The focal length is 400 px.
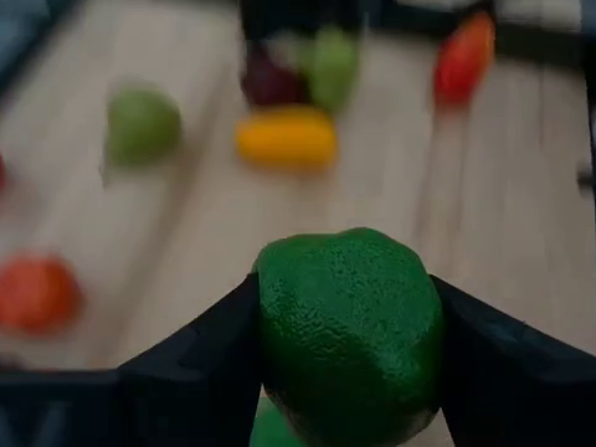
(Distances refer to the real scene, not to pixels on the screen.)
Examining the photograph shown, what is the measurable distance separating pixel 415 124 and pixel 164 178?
1.021ft

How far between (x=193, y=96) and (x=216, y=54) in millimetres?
81

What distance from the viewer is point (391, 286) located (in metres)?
0.084

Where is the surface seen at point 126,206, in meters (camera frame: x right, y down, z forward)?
(-0.189, -0.018, 0.448)

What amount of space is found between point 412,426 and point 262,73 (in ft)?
1.427

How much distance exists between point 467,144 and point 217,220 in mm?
315

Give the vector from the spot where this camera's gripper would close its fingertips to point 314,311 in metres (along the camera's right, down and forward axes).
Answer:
(-0.010, -0.002, -0.027)

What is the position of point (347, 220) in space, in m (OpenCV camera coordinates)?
(0.054, -0.003, 0.442)

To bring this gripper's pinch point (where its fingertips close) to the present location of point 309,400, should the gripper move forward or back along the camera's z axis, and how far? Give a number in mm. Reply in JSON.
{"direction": "back", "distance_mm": 27}

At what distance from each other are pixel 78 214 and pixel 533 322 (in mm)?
490

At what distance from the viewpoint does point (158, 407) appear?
0.145 feet

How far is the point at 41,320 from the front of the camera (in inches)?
13.67

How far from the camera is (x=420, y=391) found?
79 mm

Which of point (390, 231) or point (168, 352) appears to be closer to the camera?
point (168, 352)

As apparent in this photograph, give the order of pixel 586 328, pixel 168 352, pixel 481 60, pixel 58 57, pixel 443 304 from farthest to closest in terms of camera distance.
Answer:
pixel 58 57 → pixel 481 60 → pixel 586 328 → pixel 443 304 → pixel 168 352

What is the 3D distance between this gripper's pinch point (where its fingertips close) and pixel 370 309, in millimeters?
29

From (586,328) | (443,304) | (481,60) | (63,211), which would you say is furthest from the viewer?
(481,60)

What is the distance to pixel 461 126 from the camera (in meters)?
0.502

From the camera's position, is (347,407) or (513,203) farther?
(513,203)

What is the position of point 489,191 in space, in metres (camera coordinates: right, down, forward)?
(0.223, -0.037, 0.460)

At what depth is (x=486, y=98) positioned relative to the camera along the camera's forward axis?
0.523m

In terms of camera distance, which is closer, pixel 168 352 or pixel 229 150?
pixel 168 352

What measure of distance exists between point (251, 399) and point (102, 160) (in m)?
0.461

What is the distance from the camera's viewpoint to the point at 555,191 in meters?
0.460

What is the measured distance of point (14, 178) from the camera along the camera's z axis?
0.464 metres

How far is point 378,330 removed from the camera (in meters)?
0.079

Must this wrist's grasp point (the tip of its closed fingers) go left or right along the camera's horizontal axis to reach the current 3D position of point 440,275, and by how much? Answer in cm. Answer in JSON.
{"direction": "right", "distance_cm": 13.5}
